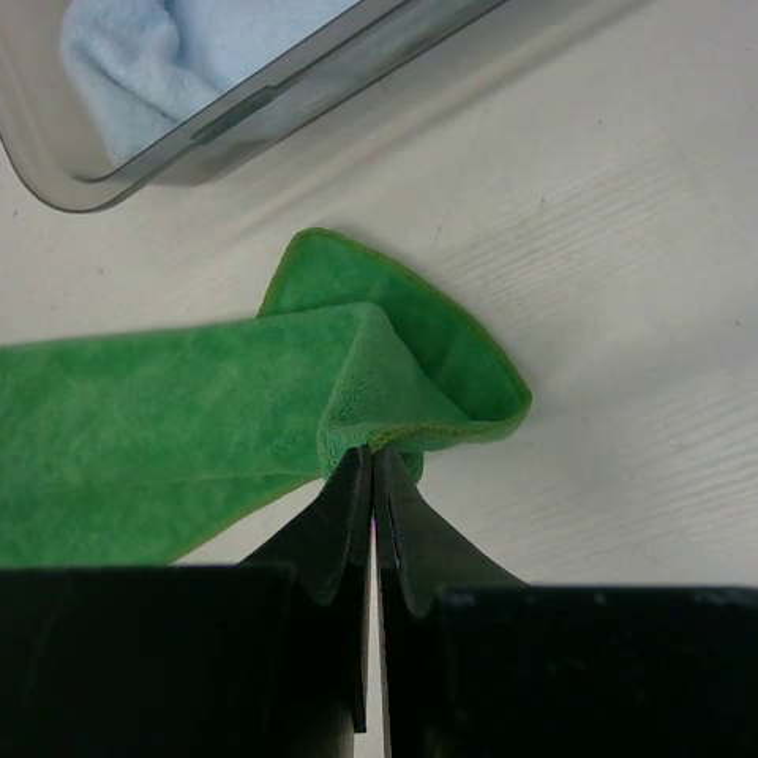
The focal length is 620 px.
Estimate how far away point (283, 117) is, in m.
0.28
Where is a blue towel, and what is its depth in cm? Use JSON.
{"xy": [147, 62], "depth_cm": 28.6}
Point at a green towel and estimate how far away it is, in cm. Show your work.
Location: (93, 450)
Opposite edges: (144, 333), (214, 534)
Span in pixels = sqrt((214 - 144)^2 + (534 - 333)^2) = 213 px
Actual span ≈ 12.2 cm
Depth = focal length * actual span / span in pixels = 620 * 12.2 / 213 = 35.5 cm
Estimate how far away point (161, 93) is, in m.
0.28
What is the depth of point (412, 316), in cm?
30.1
